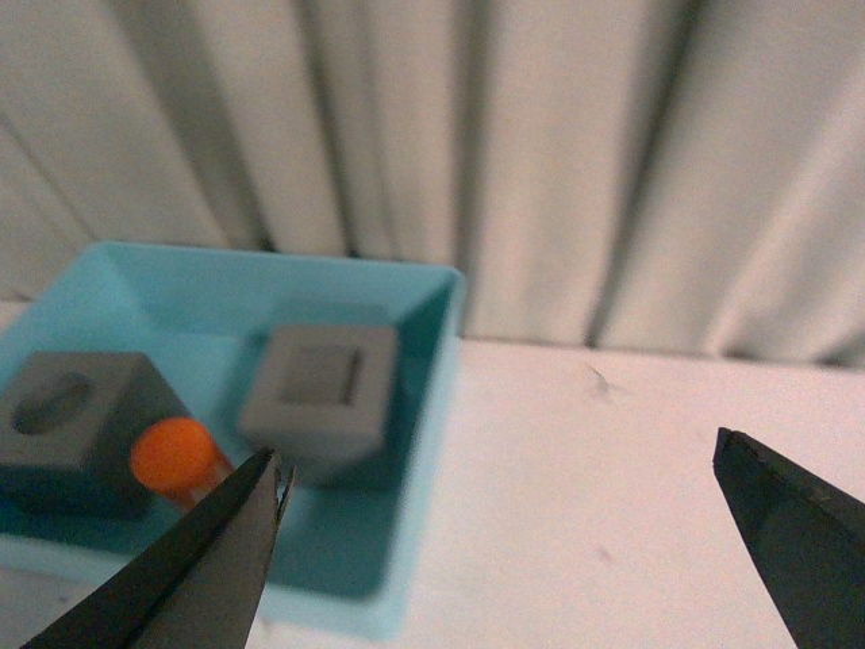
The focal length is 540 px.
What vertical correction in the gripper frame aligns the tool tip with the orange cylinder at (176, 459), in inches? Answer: down: 6.1
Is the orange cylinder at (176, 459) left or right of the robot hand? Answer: left
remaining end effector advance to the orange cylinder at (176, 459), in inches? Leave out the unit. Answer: 6.4
